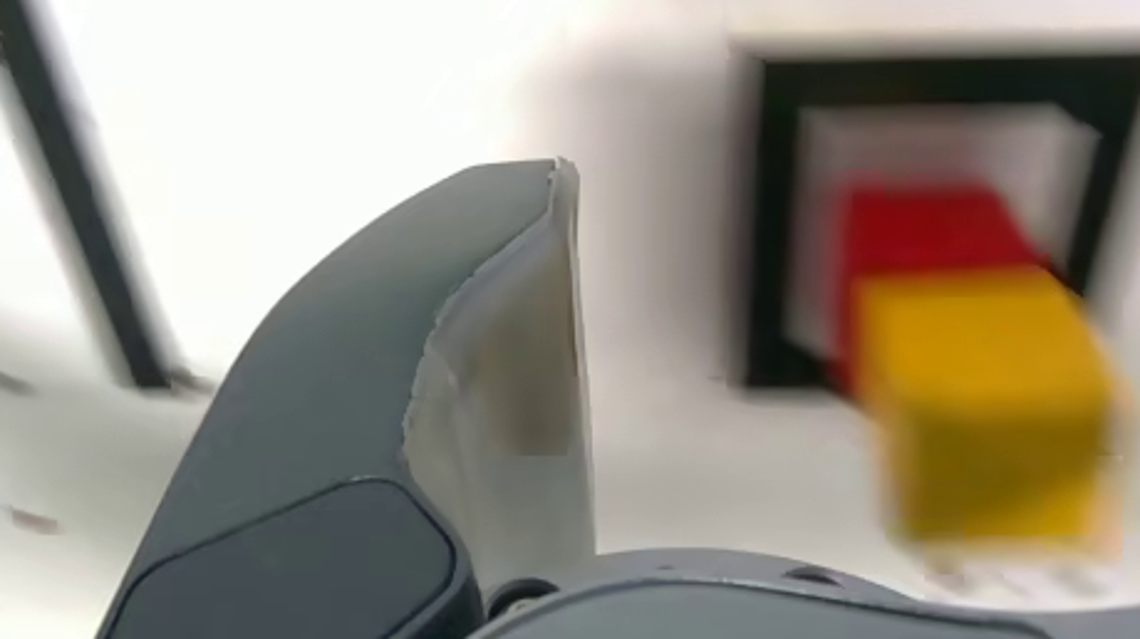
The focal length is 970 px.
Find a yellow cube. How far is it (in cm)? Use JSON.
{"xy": [990, 382], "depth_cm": 19.7}
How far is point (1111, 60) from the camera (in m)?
0.219
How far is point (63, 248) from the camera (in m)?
0.279
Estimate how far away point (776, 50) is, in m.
0.225
